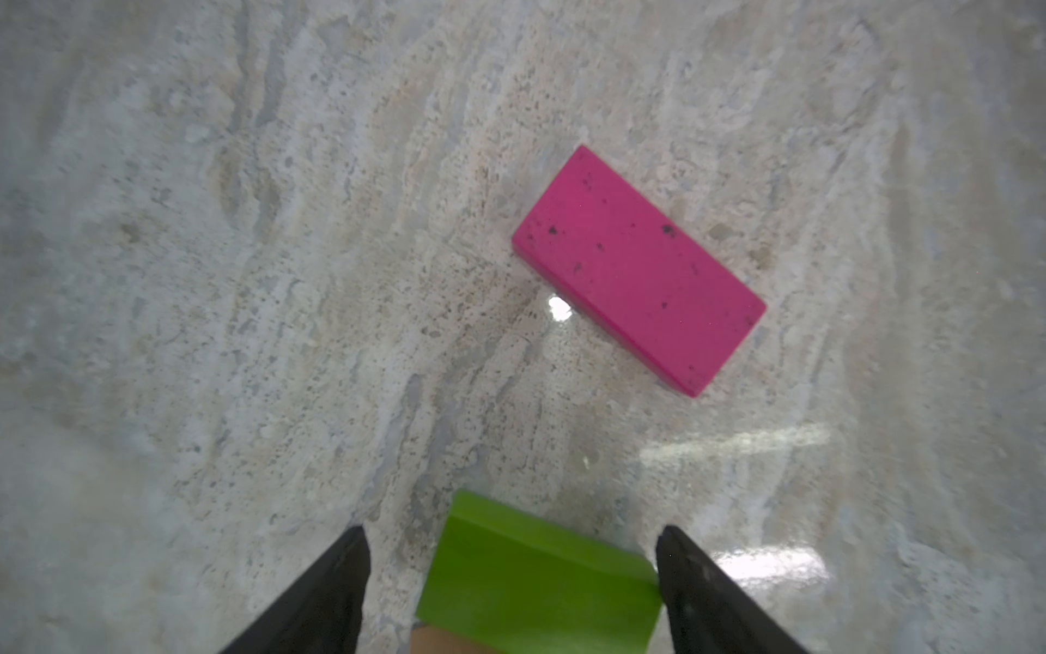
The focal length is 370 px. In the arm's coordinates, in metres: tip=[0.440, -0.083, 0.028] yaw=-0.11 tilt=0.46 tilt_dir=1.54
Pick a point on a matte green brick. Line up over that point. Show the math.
Matte green brick: pixel (539, 576)
Where the gripper would land: (515, 540)
Gap right in the image ≈ 0.006 m
Gap up in the image ≈ -0.005 m
Image right, in the arm's axes = (cos(yaw), sin(yaw)) = (cos(-0.11), sin(-0.11)) = (0.994, -0.110)
Image up, in the arm's axes = (-sin(yaw), cos(yaw)) = (0.110, 0.994)
Move = gap right * image right + gap up * image up = 0.006 * (0.994, -0.110) + (-0.005) * (0.110, 0.994) = (0.005, -0.006) m
New position = tip + move = (0.440, -0.083) + (0.005, -0.006) = (0.445, -0.089) m
Length of the move = sqrt(0.005^2 + (-0.006)^2) = 0.008 m
Already lined up (within 0.02 m)? 0.008 < 0.02, so yes
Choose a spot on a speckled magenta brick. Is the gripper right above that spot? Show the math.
Speckled magenta brick: pixel (639, 271)
Where the gripper would land: (515, 540)
Gap right in the image ≈ 0.031 m
Gap up in the image ≈ 0.065 m
Image right, in the arm's axes = (cos(yaw), sin(yaw)) = (cos(-0.11), sin(-0.11)) = (0.994, -0.110)
Image up, in the arm's axes = (-sin(yaw), cos(yaw)) = (0.110, 0.994)
Move = gap right * image right + gap up * image up = 0.031 * (0.994, -0.110) + 0.065 * (0.110, 0.994) = (0.038, 0.061) m
New position = tip + move = (0.440, -0.083) + (0.038, 0.061) = (0.478, -0.022) m
Length of the move = sqrt(0.038^2 + 0.061^2) = 0.072 m
Lined up (within 0.02 m)? 0.072 >= 0.02, so no
